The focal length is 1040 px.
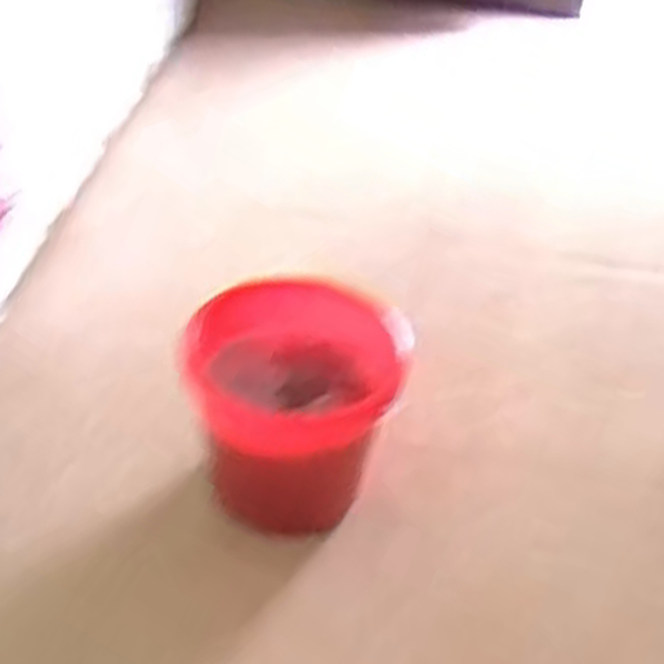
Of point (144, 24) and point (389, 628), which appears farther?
point (144, 24)

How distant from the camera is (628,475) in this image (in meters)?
1.638

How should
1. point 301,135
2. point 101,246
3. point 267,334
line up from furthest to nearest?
1. point 301,135
2. point 101,246
3. point 267,334

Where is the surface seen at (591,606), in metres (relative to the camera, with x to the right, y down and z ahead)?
(0.366, 0.388, 1.462)

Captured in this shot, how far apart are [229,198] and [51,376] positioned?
69.4cm

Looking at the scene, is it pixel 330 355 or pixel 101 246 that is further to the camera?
pixel 101 246

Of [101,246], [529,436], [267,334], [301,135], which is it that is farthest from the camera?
[301,135]

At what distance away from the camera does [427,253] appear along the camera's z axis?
2.078 meters

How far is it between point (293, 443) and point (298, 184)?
1010 mm

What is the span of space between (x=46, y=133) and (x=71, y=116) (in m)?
0.095

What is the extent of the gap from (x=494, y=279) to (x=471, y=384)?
407mm

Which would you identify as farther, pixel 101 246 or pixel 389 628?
pixel 101 246

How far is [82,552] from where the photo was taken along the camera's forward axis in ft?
4.293

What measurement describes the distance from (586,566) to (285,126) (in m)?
1.120

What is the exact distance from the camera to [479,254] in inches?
78.99

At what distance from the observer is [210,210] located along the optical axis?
2119 millimetres

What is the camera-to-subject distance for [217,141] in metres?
2.110

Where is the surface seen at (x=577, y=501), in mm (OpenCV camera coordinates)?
(374, 259, 1586)

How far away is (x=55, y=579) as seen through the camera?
4.171 feet

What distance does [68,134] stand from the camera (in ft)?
6.711

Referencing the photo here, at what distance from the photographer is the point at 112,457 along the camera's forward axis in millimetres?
1462

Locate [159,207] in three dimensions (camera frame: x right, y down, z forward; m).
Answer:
(-0.344, -0.247, 2.071)

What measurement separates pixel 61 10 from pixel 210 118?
0.343 meters
